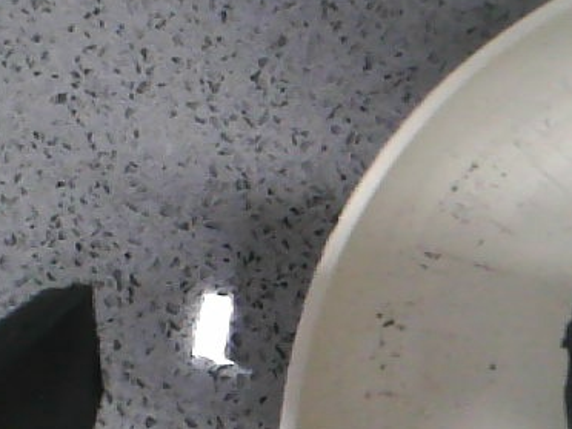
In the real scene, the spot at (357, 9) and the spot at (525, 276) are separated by 7.0 cm, point to point.
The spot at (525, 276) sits 16.1 cm from the camera.
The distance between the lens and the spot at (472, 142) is 15.1 cm.
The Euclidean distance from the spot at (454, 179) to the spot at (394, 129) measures 2.0 cm.
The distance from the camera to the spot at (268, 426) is 17.3 cm.
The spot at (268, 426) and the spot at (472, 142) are 7.8 cm apart.
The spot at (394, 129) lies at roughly 16.8 cm from the camera.
